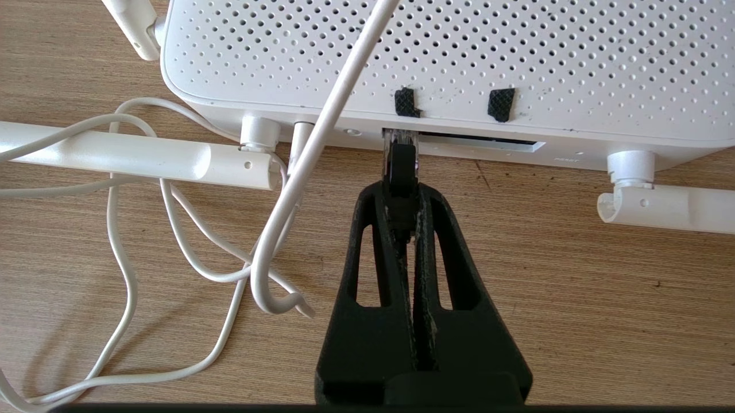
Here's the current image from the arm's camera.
**At what distance from the camera does pixel (x=263, y=72) appear, in inches? No need to be exact.**
5

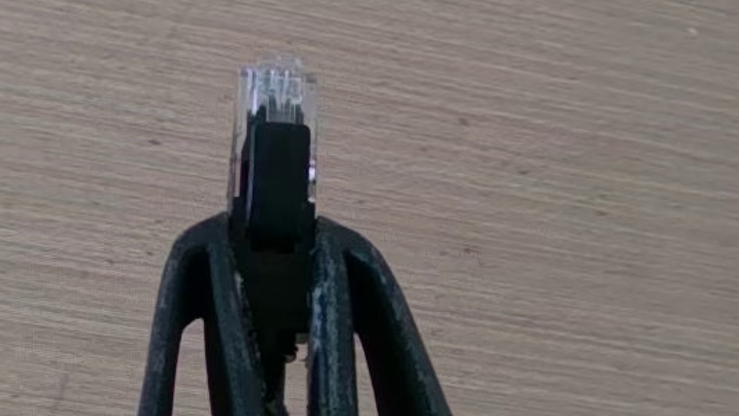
**At what distance from the camera does pixel (x=727, y=196) appear, in inches? No need to be exact.**
11

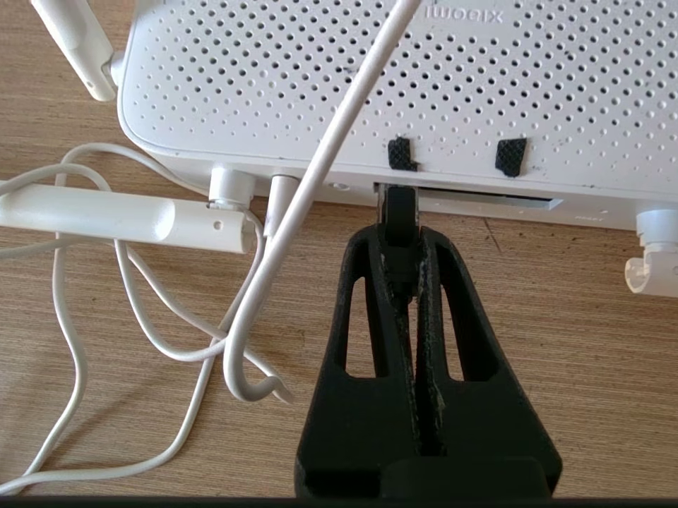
**At what distance from the camera does pixel (x=624, y=430) appear, in inches? No need to be exact.**
6

